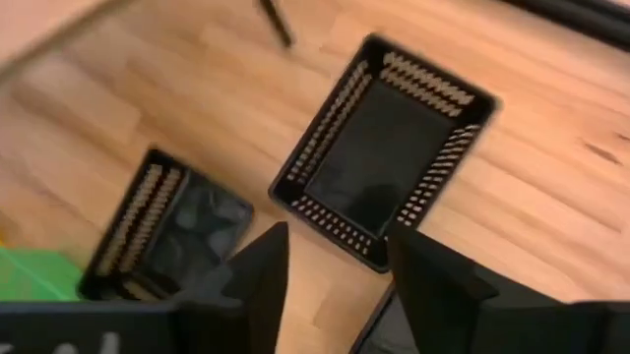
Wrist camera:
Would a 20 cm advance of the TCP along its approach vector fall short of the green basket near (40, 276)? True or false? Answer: False
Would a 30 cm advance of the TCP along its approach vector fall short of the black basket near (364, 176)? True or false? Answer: False
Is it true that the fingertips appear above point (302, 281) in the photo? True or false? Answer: True
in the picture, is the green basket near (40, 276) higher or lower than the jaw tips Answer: Lower
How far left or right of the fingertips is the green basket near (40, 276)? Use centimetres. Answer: 26.1 cm to the left
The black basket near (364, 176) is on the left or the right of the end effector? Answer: Right
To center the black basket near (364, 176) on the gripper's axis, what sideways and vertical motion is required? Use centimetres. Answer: 3.8 cm to the right and 4.6 cm down
